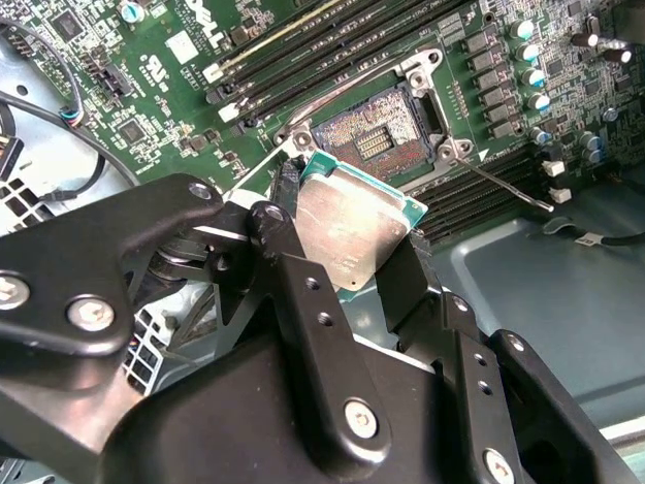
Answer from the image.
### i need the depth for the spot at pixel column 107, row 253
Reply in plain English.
The spot at pixel column 107, row 253 appears at a camera distance of 0.074 m.

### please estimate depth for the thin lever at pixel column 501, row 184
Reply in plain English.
The camera is separated from the thin lever at pixel column 501, row 184 by 0.256 m.

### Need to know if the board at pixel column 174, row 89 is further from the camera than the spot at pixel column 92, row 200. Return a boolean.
False

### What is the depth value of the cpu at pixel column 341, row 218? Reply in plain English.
The picture puts the cpu at pixel column 341, row 218 at a depth of 0.142 m.

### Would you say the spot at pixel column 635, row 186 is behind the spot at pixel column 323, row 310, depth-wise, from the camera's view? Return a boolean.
True

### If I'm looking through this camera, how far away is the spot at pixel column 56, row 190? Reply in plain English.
Looking through the camera, the spot at pixel column 56, row 190 is about 0.256 m away.

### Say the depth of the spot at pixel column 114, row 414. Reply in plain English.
The depth of the spot at pixel column 114, row 414 is 0.062 m.

